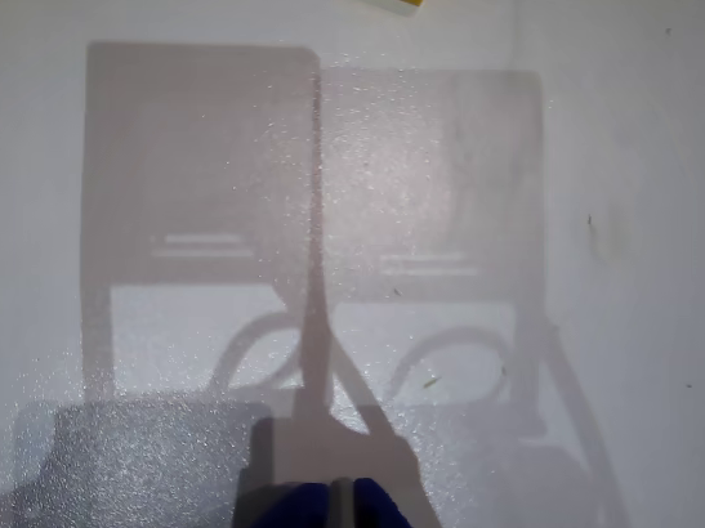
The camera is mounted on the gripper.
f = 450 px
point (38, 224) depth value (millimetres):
78
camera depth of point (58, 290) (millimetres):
78
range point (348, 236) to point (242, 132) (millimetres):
28
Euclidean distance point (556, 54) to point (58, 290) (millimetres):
106
